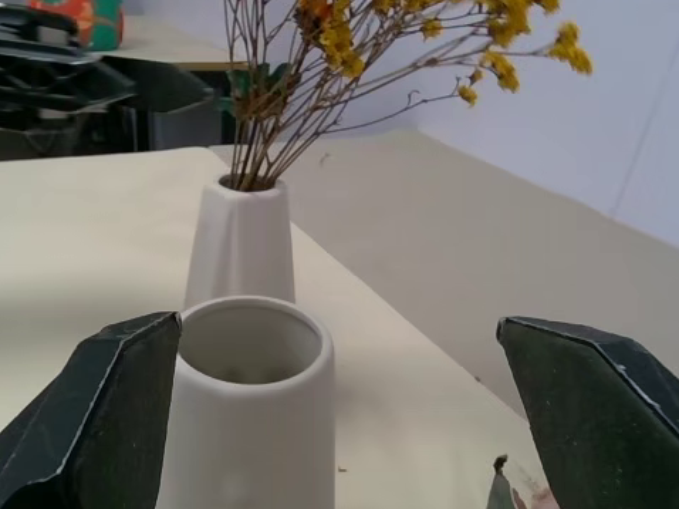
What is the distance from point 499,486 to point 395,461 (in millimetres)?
84

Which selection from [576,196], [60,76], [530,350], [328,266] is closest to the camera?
[530,350]

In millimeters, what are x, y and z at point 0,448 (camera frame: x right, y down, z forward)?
(-37, 21, 57)

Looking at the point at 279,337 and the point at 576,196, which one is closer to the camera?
the point at 279,337

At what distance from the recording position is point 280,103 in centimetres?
27.5

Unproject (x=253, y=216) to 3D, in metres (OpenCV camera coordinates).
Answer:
(-0.045, -0.019, 0.291)

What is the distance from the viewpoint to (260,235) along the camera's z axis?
298 millimetres

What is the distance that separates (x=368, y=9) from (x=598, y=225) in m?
0.57

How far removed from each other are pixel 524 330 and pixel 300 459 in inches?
4.32

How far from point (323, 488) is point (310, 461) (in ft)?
0.07

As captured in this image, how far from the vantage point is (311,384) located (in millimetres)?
176

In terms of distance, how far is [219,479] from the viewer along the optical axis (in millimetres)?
174

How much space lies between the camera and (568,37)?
10.08 inches

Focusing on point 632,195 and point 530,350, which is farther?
point 632,195

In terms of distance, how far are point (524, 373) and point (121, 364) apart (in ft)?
0.22

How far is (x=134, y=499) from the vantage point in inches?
2.80

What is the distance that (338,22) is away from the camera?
257mm

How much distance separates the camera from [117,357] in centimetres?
7.1

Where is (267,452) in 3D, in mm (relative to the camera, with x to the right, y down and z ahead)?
(-22, 62, 173)

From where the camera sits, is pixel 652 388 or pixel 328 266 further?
pixel 328 266

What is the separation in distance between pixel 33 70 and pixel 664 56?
631 millimetres

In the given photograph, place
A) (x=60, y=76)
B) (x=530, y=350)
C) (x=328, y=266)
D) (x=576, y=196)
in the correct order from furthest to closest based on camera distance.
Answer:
(x=576, y=196), (x=328, y=266), (x=60, y=76), (x=530, y=350)

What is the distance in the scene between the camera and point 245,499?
6.95 inches
